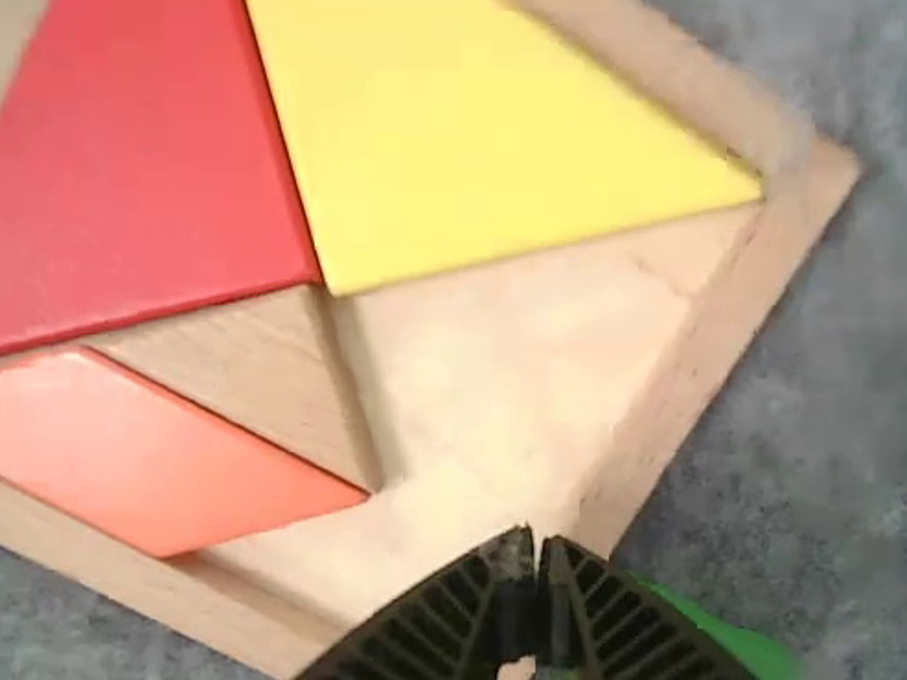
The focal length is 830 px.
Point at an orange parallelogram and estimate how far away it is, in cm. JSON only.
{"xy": [148, 460], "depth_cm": 13.3}
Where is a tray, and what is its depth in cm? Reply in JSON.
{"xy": [727, 294], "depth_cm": 13.4}
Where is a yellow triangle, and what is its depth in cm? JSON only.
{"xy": [471, 147], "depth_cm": 12.7}
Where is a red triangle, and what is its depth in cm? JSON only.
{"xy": [129, 166], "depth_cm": 12.3}
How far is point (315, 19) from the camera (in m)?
0.121
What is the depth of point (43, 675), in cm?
14.9
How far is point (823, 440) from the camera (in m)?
0.150
